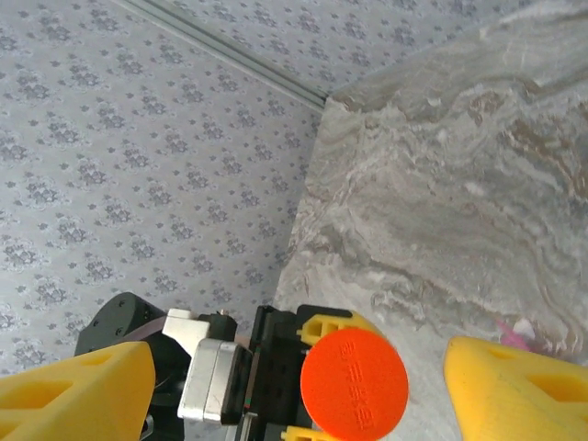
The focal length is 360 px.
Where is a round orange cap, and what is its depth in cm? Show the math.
Location: (354, 380)
Endpoints: (300, 384), (408, 384)
Size in the image = 408 - 300 = 108 px
Physical size ≈ 5.0 cm
Distance = focal length * physical size / size in the image = 360 * 5.0 / 108 = 16.7 cm
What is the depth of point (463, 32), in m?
0.561
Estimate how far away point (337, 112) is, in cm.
81.1
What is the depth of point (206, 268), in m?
0.802
